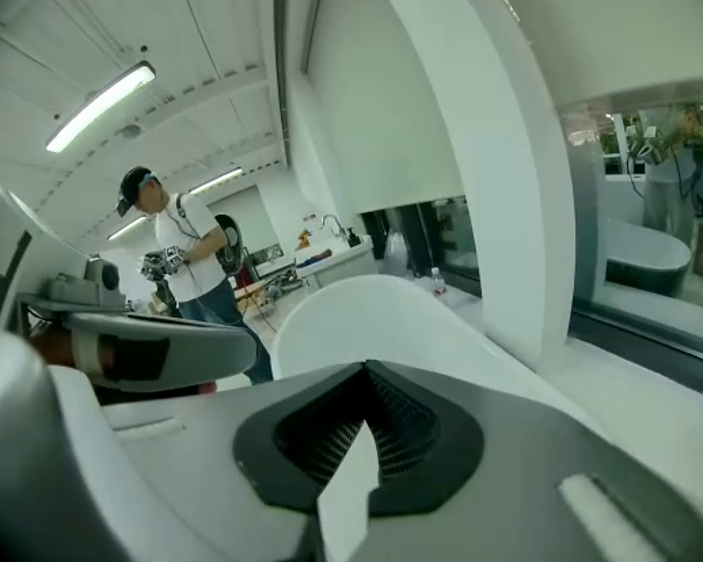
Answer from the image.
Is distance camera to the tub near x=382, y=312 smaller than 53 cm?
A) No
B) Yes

A) No

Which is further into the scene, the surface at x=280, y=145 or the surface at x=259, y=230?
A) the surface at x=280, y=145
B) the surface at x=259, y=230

B) the surface at x=259, y=230

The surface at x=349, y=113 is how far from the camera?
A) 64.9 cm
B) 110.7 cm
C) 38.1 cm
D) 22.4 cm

B) 110.7 cm

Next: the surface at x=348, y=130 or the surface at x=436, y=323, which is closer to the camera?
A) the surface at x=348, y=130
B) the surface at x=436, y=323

B) the surface at x=436, y=323

